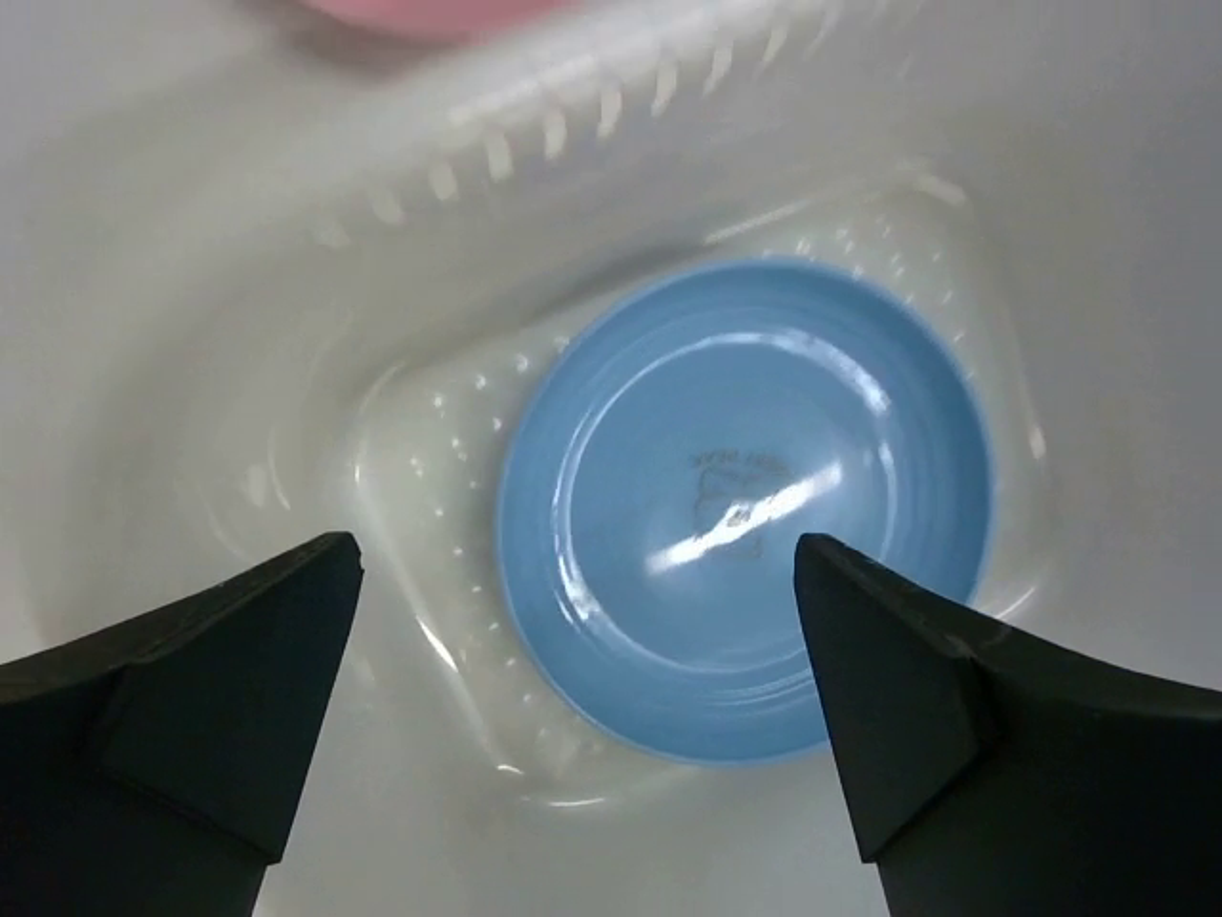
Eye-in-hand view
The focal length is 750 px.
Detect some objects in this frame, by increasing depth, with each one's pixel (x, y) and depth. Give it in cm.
white plastic basket: [247, 316]; 27.3 cm
blue plate: [661, 484]; 29.4 cm

